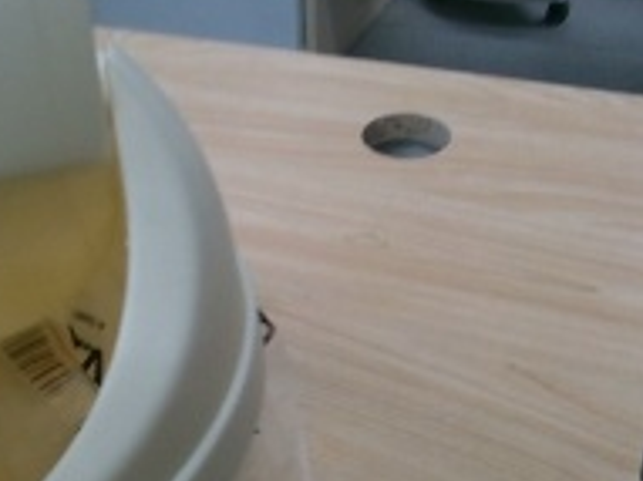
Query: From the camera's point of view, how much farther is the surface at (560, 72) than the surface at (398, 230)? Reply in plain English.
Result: Looks like 1361 mm.
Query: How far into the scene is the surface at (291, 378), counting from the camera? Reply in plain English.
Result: It's roughly 286 mm from the lens.
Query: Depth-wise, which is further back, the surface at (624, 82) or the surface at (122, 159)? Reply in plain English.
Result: That would be the surface at (624, 82).
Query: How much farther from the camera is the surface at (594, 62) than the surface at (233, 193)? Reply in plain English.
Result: It's 1362 mm farther away.
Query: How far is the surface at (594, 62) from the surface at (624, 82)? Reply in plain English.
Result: About 100 mm, straight-line.
